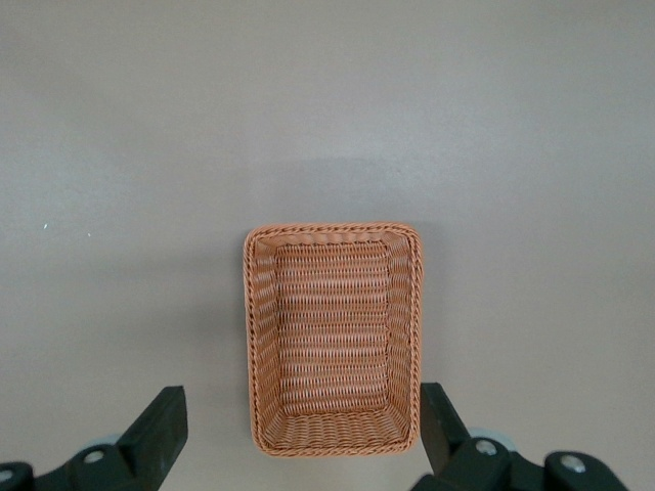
Measure the width of the basket from the image. 24.0 centimeters
What's the range from the camera to the basket? 59.9 centimeters
